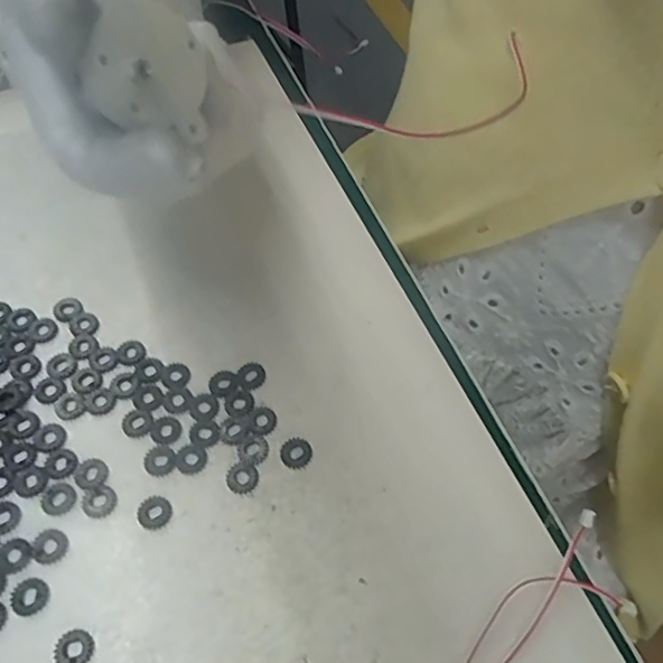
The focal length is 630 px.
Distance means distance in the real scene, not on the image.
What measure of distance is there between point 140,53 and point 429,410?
14.7 centimetres

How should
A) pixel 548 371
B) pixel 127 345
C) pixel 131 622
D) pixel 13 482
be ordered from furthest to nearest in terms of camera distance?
pixel 548 371
pixel 127 345
pixel 13 482
pixel 131 622

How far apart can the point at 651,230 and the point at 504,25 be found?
8.6 cm

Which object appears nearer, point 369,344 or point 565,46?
point 565,46

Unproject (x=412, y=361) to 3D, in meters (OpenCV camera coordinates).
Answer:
(0.031, 0.011, 0.240)

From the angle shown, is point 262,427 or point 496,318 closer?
point 262,427

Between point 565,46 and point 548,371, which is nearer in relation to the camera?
point 565,46

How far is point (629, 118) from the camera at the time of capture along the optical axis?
201 mm

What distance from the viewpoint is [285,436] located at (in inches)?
8.69

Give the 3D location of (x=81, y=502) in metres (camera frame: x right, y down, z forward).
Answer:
(-0.082, 0.056, 0.206)

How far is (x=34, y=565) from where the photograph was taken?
0.639 ft

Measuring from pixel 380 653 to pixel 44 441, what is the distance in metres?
0.131

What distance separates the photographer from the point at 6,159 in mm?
288

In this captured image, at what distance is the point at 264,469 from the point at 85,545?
61mm

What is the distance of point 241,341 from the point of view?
0.241 meters

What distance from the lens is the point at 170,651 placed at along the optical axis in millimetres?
184

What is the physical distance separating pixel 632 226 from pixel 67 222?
222mm

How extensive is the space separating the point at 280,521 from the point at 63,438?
8.2 cm

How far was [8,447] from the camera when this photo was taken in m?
0.216

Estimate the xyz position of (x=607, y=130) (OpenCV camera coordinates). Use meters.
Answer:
(0.090, -0.065, 0.207)

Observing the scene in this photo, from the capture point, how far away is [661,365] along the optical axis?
0.220m

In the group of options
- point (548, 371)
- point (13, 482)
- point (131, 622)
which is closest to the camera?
point (131, 622)

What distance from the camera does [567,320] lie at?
251 millimetres
